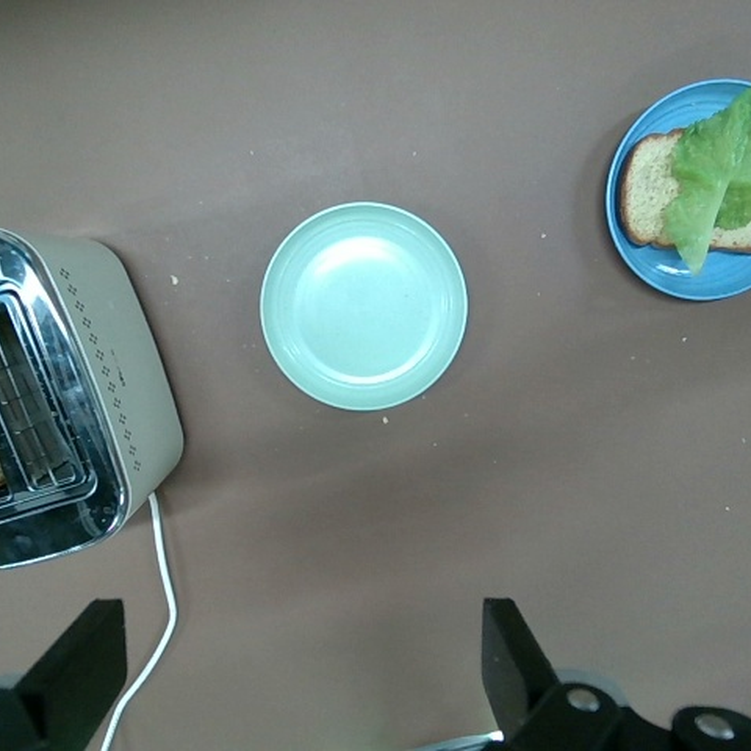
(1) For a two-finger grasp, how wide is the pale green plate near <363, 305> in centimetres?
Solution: 20.0 cm
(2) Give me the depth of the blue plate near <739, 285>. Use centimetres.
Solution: 58.0 cm
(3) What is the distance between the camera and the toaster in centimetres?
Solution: 49.5 cm
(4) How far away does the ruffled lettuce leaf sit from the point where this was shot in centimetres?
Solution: 53.1 cm
